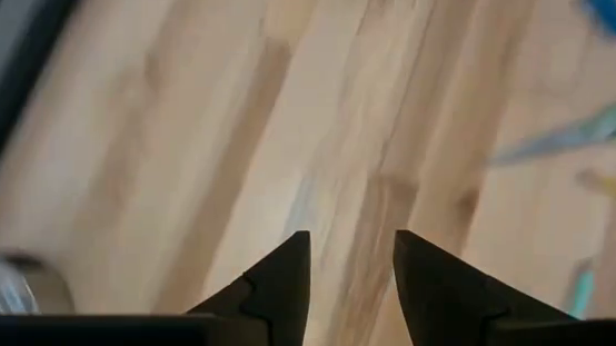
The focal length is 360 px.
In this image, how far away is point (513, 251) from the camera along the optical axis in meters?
0.245

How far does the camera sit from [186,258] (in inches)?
11.14

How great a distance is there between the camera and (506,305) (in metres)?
0.060

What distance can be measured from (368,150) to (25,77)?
317mm

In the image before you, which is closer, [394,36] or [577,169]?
[577,169]

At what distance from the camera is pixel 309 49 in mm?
309

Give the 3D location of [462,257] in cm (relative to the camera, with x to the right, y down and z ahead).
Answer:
(11.0, 6.0, 25.0)

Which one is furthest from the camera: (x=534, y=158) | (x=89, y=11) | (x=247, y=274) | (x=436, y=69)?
(x=89, y=11)

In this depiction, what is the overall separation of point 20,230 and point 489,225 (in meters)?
0.381

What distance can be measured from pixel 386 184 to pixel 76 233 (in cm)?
25.8

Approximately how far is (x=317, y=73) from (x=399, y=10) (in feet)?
0.289

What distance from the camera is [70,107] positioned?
33.3 cm

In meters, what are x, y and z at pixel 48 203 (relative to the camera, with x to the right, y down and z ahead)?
(-0.223, 0.026, 0.314)

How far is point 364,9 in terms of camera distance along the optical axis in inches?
12.18

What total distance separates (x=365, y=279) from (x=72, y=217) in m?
0.248

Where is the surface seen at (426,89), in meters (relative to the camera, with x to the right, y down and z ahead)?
(0.094, -0.066, 0.284)

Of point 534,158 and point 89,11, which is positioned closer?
point 534,158

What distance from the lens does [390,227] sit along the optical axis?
0.263 m

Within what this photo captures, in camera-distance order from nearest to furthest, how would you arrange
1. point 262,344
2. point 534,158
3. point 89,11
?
1. point 262,344
2. point 534,158
3. point 89,11

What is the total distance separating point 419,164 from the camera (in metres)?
0.271

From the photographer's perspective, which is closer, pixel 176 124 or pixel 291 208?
pixel 291 208

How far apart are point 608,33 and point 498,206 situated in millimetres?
162

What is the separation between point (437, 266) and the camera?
77mm
